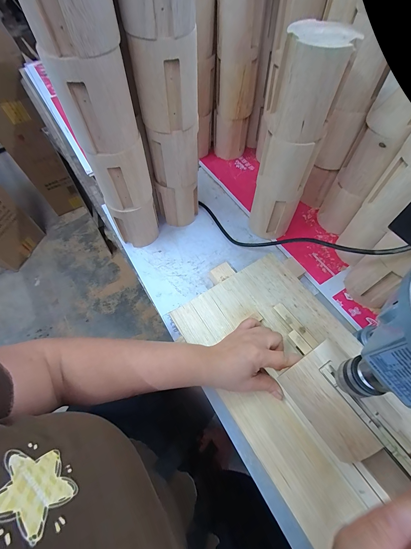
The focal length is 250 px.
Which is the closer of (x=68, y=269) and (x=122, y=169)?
(x=122, y=169)

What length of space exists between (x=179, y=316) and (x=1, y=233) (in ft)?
3.88

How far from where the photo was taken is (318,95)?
281 mm

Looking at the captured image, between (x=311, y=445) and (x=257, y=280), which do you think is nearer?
(x=311, y=445)

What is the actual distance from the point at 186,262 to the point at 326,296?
25.8cm

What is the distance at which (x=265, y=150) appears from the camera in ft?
1.24

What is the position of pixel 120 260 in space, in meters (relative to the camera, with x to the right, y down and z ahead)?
(-0.435, -0.073, 1.283)

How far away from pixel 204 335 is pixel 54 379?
7.60 inches

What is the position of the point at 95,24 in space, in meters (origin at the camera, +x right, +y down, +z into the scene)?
(-0.104, -0.236, 0.236)

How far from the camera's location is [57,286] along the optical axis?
1.22m

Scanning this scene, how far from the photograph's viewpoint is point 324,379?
0.850 feet

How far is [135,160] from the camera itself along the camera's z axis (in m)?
0.35

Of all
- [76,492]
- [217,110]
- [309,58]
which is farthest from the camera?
[217,110]

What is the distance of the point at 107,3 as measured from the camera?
245mm

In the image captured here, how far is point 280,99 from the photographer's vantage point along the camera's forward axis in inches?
12.51

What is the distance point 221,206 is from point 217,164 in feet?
0.45

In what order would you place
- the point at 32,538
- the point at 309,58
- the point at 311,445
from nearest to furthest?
the point at 32,538 → the point at 309,58 → the point at 311,445

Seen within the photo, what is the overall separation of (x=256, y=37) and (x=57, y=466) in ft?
2.08

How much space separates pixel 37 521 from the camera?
139mm

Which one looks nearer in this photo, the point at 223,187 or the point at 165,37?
the point at 165,37

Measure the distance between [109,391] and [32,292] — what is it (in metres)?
1.22

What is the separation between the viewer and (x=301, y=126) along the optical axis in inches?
12.38

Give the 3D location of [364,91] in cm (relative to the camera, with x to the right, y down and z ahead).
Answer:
(22.3, -25.7, 35.1)
